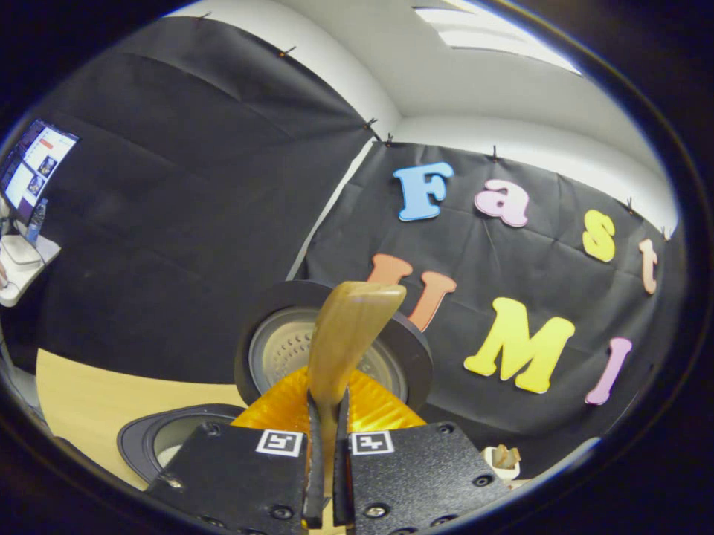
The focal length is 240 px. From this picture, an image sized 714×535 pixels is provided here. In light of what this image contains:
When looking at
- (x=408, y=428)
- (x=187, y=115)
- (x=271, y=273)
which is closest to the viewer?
(x=408, y=428)

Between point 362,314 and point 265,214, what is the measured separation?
95.5 centimetres

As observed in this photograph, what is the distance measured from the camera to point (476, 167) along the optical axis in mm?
943

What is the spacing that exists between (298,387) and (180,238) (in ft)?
2.83

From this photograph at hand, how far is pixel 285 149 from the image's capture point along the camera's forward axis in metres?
0.91

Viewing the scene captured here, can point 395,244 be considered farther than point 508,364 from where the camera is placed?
Yes

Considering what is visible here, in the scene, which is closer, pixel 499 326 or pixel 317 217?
pixel 499 326

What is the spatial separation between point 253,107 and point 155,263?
841 mm

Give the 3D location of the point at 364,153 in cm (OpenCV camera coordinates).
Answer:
(6.3, -75.5, 124.7)

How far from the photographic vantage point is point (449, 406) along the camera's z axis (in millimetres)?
605

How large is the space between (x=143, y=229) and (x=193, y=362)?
67.9cm

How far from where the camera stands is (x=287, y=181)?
95.9cm

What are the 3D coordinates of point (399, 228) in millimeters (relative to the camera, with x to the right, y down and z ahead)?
(175, -180, 953)

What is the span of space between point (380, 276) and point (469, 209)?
49.0 centimetres

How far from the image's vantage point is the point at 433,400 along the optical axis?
25.02 inches

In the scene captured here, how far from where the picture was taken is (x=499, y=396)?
0.56 meters

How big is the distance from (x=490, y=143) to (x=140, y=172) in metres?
1.95

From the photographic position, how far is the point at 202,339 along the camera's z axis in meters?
0.81

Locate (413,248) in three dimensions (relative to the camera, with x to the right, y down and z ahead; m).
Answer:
(0.218, -0.083, 0.898)

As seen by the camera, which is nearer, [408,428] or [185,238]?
[408,428]

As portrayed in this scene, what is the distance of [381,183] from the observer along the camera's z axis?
106.9cm

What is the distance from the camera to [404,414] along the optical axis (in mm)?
85

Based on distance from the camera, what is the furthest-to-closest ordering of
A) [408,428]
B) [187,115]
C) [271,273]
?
[271,273]
[187,115]
[408,428]
